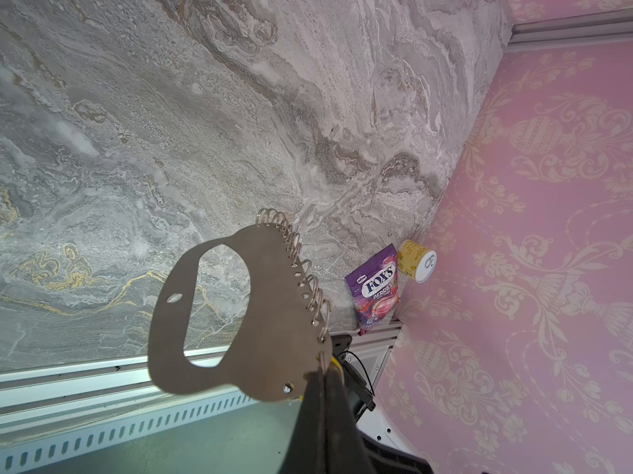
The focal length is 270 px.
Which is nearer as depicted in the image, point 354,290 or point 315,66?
point 315,66

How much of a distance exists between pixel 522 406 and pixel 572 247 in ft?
1.047

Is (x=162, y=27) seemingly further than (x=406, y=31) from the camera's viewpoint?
No

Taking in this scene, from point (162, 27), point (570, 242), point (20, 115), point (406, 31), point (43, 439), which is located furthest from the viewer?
point (570, 242)

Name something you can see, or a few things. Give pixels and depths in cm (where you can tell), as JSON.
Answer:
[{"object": "yellow tin", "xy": [415, 261], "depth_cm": 56.6}, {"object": "keyring", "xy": [237, 328]}]

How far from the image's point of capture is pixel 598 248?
481 millimetres

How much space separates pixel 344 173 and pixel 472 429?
61.8 cm

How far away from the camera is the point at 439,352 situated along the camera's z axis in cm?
67.3

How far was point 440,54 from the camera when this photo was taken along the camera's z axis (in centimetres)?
46.6

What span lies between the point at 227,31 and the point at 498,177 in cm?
63.0

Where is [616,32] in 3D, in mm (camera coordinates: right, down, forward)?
(574, -365, 480)

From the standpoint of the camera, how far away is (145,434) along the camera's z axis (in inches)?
15.44

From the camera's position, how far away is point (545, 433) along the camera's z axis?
507 mm

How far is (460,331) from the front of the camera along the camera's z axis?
25.30 inches

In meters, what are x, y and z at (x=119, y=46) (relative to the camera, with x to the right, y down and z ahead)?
(-0.172, -0.157, 0.237)

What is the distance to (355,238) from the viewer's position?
50.5 cm

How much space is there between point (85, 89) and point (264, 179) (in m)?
0.186

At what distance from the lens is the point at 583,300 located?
1.600 feet
